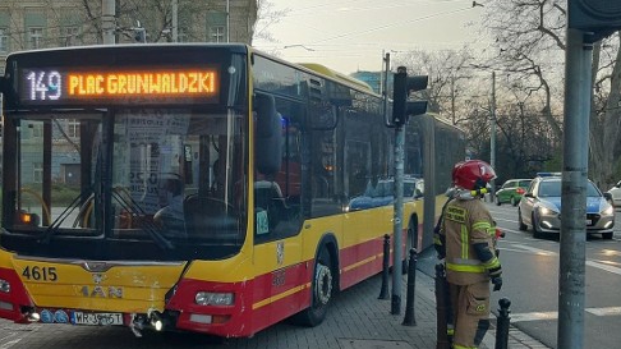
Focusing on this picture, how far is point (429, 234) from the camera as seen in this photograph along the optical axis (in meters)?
21.0

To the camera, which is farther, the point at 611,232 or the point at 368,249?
the point at 611,232

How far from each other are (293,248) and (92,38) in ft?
120

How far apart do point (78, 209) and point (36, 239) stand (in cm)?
53

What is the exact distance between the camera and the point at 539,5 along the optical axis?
43.8 m

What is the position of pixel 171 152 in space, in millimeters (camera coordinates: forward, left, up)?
(7931, 1291, 203)

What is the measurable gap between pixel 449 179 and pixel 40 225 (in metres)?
15.2

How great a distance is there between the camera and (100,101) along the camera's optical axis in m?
8.07

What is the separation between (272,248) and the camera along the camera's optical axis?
27.8 feet

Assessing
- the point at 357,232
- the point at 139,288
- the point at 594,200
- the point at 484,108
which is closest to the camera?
the point at 139,288

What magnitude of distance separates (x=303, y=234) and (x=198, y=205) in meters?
1.88

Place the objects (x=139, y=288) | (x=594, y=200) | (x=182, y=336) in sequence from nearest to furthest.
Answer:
(x=139, y=288), (x=182, y=336), (x=594, y=200)

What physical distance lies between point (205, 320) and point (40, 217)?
6.54 ft

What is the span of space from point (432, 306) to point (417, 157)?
21.4ft

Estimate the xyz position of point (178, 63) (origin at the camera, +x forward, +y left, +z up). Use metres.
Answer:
(7.94, 1.23, 1.03)

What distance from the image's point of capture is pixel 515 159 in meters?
74.8

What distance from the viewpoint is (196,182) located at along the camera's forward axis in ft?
26.0

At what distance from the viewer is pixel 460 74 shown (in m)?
72.5

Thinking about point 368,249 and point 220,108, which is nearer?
point 220,108

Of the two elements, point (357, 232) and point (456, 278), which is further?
point (357, 232)

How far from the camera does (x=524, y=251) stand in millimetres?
21251

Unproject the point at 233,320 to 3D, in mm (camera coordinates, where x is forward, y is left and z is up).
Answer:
(7652, 696, -1314)

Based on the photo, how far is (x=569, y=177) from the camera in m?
4.66
